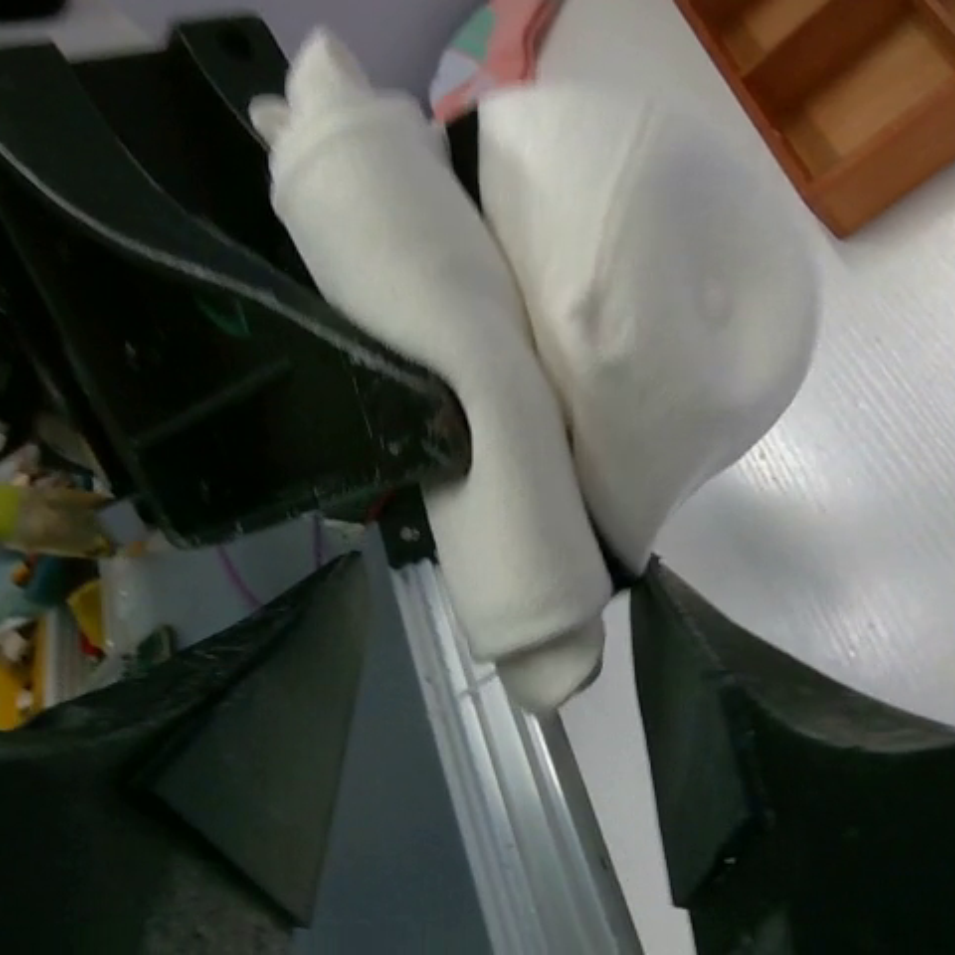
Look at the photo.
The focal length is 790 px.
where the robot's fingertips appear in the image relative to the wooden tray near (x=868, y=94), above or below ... below
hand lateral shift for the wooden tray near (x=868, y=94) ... right: 18.3 centimetres
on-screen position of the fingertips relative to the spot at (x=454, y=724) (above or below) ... above
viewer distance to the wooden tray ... 40.6 centimetres
